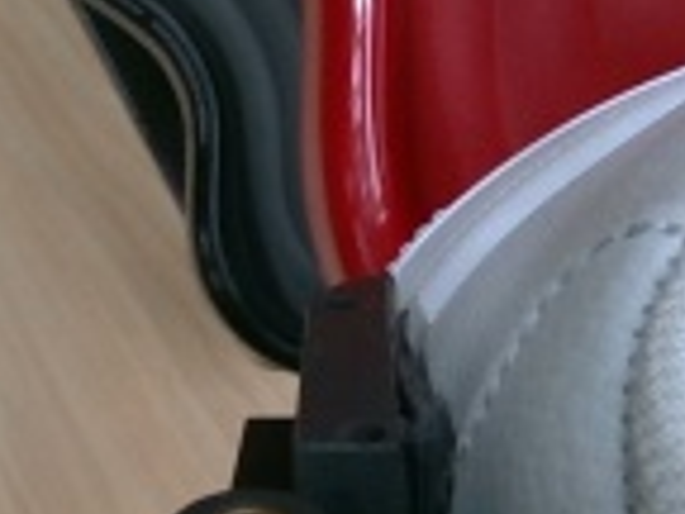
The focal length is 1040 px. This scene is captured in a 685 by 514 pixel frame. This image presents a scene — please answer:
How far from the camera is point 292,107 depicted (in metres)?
0.405

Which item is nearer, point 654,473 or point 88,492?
point 654,473

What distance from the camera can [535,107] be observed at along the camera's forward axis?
0.197 metres

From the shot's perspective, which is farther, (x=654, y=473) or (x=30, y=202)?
(x=30, y=202)

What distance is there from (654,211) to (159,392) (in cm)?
43.6

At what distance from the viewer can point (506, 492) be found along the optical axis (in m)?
0.076

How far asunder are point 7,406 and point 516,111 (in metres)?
0.349

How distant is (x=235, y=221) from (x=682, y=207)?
0.335m

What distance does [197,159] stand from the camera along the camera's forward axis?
404mm

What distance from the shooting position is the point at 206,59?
1.317 feet

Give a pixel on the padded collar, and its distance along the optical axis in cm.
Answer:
(592, 502), 7.0 cm

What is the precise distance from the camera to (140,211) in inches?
19.45

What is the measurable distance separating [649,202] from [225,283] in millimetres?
332

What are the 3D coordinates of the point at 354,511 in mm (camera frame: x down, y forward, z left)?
(20, 81, -1)

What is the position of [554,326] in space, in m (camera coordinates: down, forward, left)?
(0.005, 0.078, -0.016)

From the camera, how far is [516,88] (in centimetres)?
19.8

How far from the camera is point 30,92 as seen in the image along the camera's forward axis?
484mm
